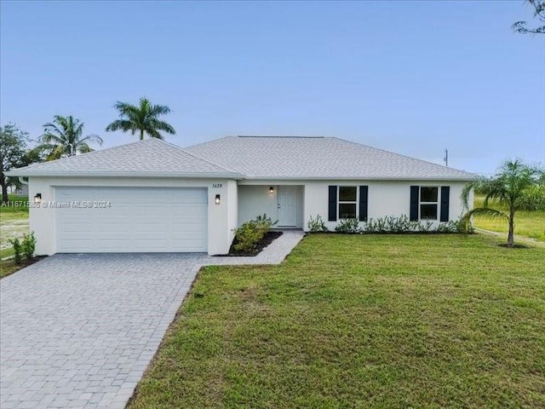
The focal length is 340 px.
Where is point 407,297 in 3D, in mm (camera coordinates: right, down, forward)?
(2601, 1797, 6578)

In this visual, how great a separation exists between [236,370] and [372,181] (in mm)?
13166

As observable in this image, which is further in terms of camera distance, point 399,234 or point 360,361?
point 399,234

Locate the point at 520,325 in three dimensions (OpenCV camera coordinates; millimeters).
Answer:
(3872, 1879, 5324)

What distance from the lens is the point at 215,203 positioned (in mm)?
11227

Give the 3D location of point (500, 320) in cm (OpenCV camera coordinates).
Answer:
(365, 186, 547)

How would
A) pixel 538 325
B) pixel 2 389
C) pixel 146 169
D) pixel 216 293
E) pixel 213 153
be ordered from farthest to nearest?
pixel 213 153, pixel 146 169, pixel 216 293, pixel 538 325, pixel 2 389

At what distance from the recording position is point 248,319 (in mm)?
5668

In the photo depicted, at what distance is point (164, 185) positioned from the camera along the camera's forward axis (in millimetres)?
11141

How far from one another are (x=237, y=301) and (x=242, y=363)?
2.35 meters

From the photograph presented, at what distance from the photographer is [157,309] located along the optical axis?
6324 millimetres

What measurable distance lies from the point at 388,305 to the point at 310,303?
141cm

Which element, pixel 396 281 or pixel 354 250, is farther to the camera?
pixel 354 250

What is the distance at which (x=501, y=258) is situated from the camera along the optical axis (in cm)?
1032

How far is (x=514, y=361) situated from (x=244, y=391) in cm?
339

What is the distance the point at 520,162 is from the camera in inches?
510

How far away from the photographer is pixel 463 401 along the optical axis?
3.52 m

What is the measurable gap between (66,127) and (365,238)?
32047 mm

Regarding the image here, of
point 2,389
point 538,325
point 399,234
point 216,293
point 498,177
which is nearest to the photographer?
point 2,389

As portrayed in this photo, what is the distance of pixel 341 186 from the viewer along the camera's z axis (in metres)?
16.0

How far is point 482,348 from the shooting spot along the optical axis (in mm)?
4594

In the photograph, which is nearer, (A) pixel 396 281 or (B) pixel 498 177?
(A) pixel 396 281

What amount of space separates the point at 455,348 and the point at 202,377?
334 cm
